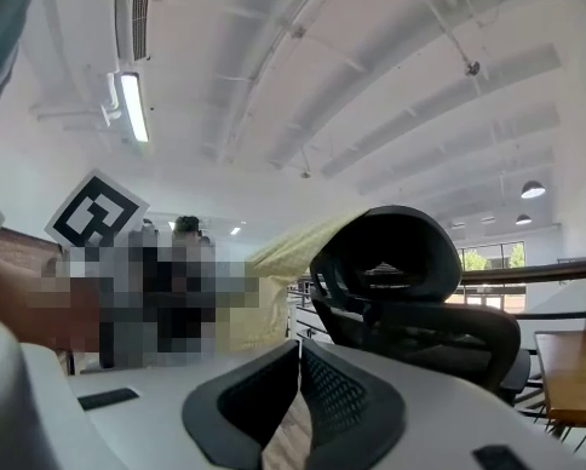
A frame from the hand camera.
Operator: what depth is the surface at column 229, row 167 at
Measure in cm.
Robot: 387.7
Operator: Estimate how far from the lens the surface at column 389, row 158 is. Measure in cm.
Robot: 369.2
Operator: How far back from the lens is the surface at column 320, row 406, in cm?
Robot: 7.1
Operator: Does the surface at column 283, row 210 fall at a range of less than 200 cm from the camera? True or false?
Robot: false
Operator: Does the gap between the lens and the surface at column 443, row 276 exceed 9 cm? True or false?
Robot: true
